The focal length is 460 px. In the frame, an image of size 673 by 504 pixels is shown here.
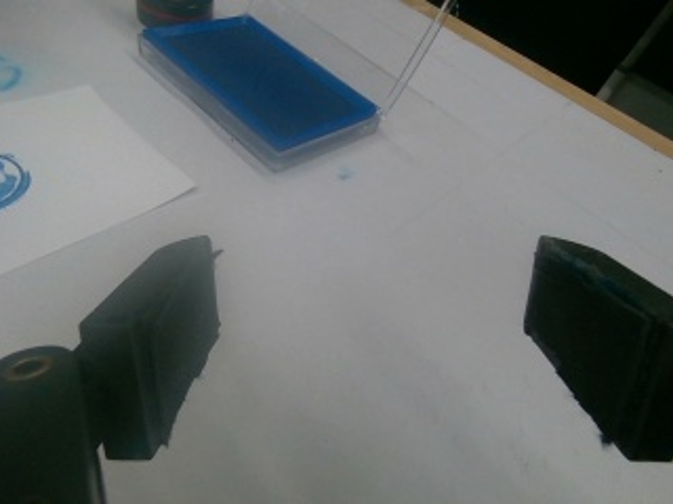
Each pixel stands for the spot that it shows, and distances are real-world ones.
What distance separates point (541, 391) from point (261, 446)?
4.75 inches

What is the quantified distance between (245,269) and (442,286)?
3.74 inches

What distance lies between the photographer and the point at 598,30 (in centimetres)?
145.2

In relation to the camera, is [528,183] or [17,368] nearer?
[17,368]

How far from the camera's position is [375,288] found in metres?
0.21

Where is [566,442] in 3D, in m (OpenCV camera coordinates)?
(0.092, 0.076, 0.182)

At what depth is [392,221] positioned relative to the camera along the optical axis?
24.5 centimetres

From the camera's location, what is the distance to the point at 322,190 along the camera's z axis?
0.815 feet

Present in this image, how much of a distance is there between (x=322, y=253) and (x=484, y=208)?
0.369 ft

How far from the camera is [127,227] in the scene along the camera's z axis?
0.657 feet

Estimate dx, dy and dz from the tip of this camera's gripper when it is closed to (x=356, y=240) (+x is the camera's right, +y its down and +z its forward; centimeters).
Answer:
(0.1, -1.2, 11.7)

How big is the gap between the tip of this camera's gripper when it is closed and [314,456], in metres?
0.08

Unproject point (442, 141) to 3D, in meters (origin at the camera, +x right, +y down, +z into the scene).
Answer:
(0.072, -0.075, 0.312)

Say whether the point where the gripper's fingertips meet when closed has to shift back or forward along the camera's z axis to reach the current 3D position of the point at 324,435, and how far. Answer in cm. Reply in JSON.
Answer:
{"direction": "forward", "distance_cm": 4.9}

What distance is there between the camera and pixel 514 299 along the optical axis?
229 millimetres

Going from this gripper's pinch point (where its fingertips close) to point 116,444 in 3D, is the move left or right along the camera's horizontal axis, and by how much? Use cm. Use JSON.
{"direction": "left", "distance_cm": 4.2}

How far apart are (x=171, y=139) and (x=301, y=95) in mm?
83

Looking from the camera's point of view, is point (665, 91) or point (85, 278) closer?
point (85, 278)

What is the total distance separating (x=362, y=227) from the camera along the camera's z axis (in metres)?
0.24

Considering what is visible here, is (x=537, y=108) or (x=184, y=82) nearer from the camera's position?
(x=184, y=82)

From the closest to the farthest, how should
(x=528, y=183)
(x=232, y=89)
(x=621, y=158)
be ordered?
(x=232, y=89) < (x=528, y=183) < (x=621, y=158)

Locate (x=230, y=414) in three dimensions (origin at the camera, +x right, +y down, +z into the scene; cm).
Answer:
(-3.7, 5.7, 15.9)

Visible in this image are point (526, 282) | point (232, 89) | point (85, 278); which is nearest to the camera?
point (85, 278)

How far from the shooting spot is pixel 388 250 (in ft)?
0.76

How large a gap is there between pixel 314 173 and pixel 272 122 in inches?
1.43

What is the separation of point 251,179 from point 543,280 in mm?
177

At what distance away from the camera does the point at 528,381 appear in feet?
0.65
